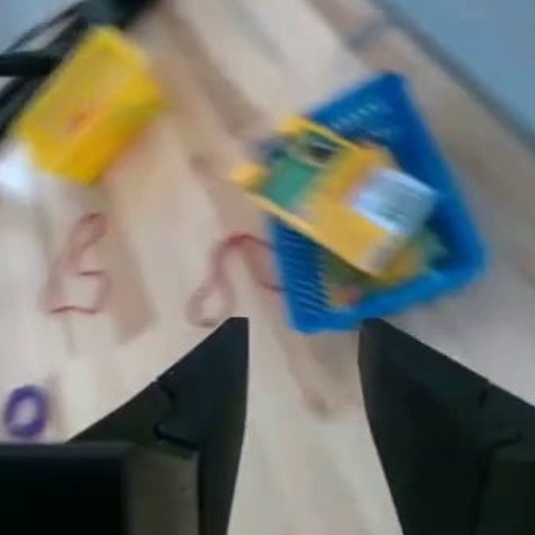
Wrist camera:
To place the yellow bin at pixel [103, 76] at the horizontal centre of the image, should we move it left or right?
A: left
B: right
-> B
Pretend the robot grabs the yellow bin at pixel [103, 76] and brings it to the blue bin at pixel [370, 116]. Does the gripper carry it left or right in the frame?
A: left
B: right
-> B
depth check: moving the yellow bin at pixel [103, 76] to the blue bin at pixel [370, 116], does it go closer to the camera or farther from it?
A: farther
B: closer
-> B
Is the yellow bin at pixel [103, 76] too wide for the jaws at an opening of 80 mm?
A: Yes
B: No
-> A
